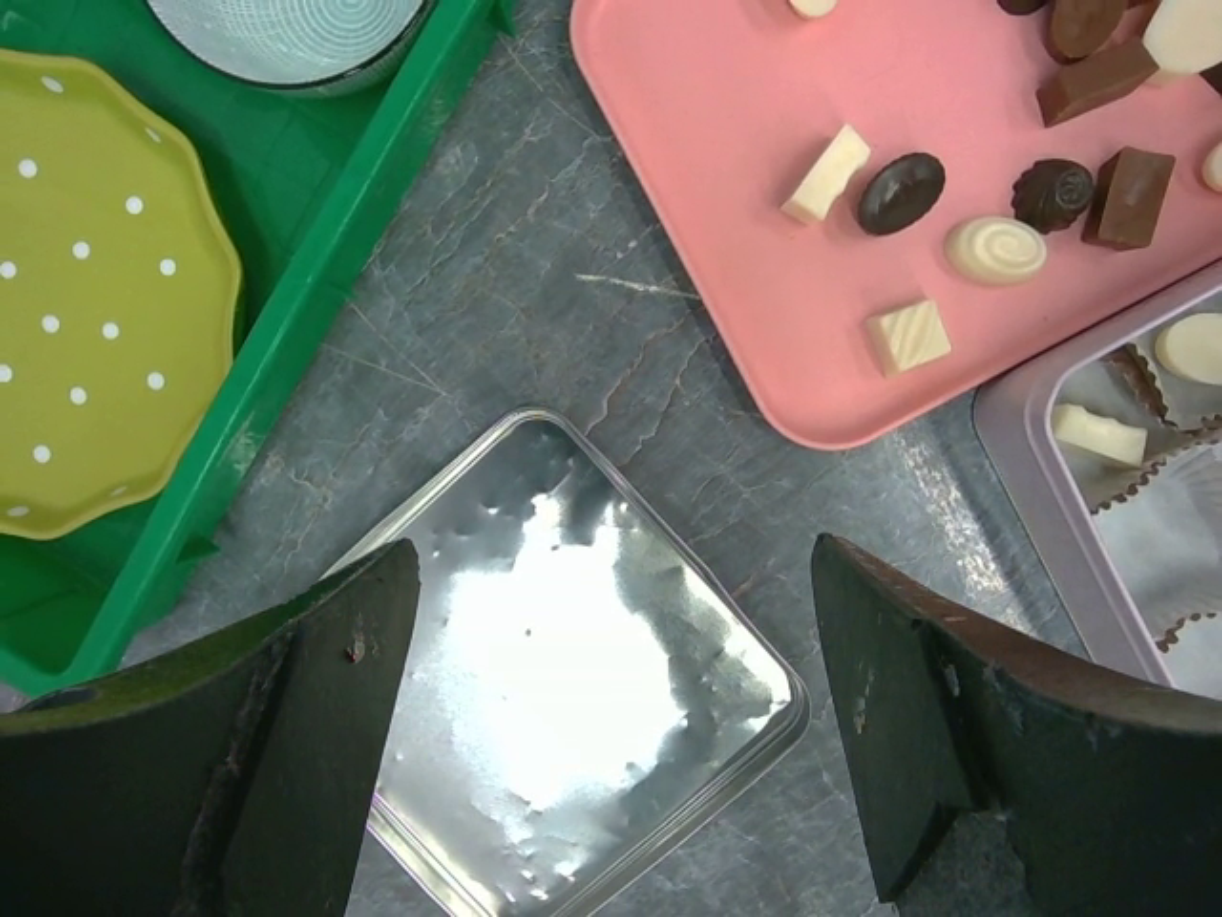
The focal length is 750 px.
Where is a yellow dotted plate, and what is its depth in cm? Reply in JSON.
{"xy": [121, 272], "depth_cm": 31.1}
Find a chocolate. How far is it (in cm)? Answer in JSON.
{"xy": [905, 190], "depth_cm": 28.6}
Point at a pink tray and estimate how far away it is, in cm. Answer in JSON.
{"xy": [722, 94], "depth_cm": 30.4}
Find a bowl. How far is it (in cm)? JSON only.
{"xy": [302, 46], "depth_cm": 29.1}
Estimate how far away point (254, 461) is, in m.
0.33
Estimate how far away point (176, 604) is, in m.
0.33
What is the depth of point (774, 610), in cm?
32.3
